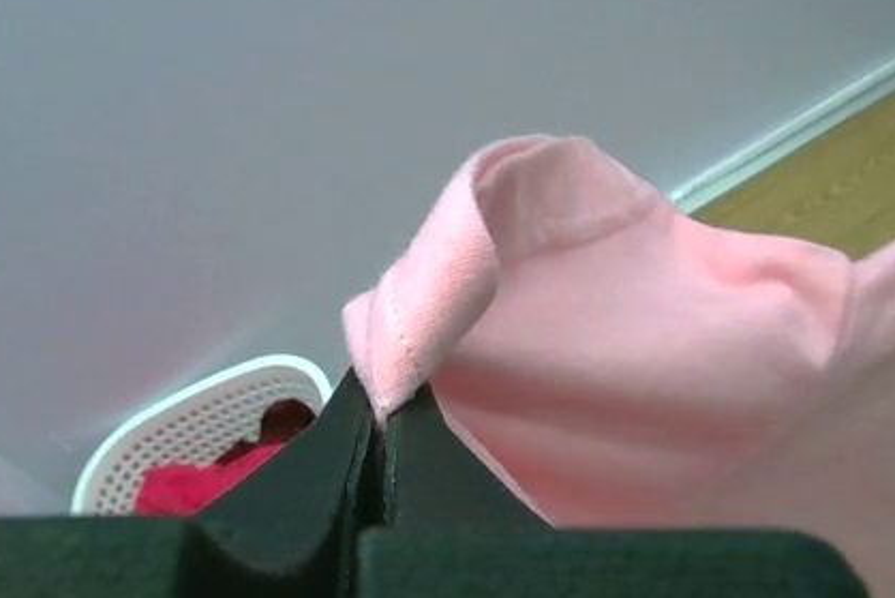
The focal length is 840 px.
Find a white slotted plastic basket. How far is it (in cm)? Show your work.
Location: (215, 414)
Opposite edges: (73, 495), (316, 364)
Size in pixels = √((316 − 73)² + (495 − 364)²) = 276 px
Actual size ≈ 23.1 cm
Distance from the camera = focal length × actual size / size in pixels = 840 × 23.1 / 276 = 70.3 cm
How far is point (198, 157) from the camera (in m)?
0.628
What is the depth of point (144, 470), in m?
0.741
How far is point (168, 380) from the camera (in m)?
0.731
